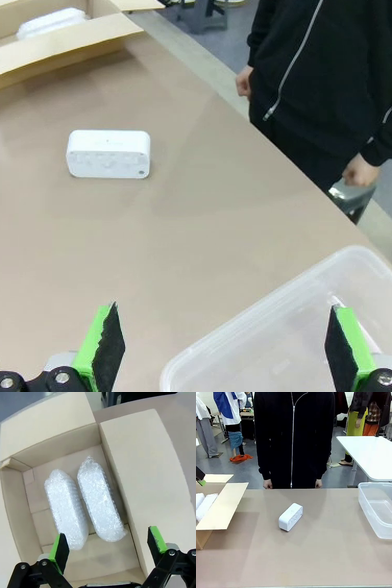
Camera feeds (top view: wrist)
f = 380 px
(1) please estimate depth for the white block at x=108, y=154
(in centimetres)
Solution: Approximately 58.1 centimeters
(2) Can the hand, opened 10 centimeters, get around the white block at x=108, y=154?
Solution: Yes
